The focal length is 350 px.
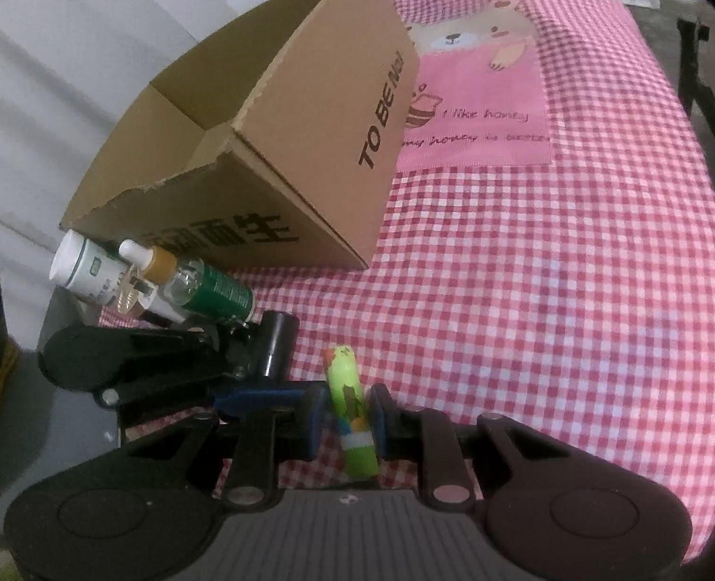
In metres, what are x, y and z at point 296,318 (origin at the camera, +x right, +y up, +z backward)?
(-0.034, -0.015, -0.193)

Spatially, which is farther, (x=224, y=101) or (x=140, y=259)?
(x=224, y=101)

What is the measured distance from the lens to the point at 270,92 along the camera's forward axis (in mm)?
117

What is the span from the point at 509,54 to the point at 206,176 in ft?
0.798

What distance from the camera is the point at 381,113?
0.195 m

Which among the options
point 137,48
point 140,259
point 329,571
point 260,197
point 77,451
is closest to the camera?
point 329,571

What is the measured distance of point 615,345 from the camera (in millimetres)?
121

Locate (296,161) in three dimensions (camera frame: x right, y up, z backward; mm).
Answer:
(-24, 52, -134)

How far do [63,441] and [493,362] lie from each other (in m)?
0.176

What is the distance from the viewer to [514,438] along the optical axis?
0.077m

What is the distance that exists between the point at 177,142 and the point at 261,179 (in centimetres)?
33.4

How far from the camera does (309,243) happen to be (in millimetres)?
175

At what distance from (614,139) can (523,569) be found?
216 mm

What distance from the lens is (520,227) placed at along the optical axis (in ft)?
0.532

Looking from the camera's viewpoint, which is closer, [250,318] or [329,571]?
[329,571]

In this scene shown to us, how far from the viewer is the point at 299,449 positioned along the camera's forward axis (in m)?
0.088

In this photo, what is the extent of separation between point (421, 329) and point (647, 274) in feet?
0.383

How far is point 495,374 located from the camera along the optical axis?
0.142 m

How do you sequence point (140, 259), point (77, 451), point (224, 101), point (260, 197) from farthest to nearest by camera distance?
point (224, 101) > point (140, 259) > point (260, 197) > point (77, 451)

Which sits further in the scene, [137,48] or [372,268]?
[137,48]

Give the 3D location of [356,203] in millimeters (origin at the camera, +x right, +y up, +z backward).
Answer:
(0, 44, -176)

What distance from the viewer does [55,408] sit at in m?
0.090
